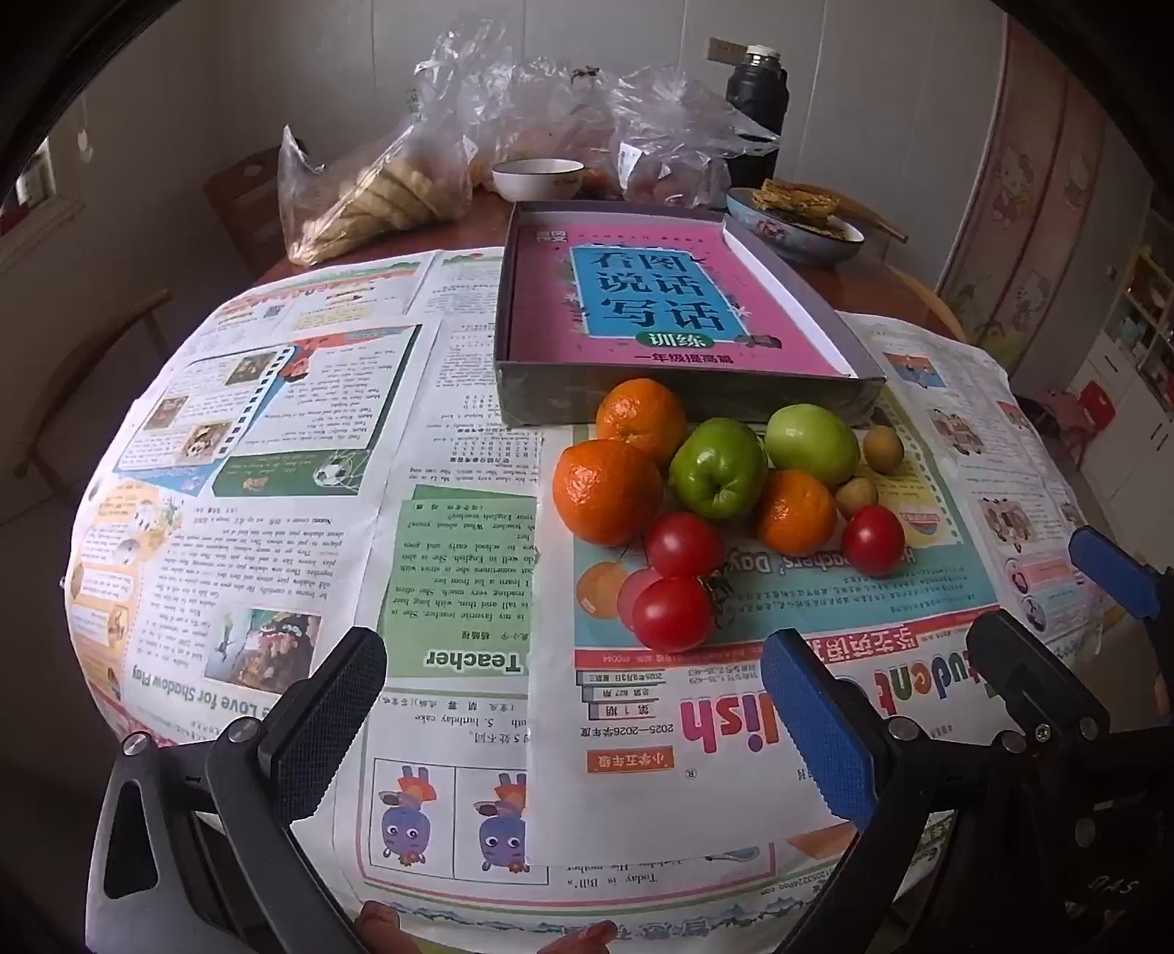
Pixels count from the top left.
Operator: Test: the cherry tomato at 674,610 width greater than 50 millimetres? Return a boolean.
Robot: False
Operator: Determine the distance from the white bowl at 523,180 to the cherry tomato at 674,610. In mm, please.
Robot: 494
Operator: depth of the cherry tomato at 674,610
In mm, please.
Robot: 145
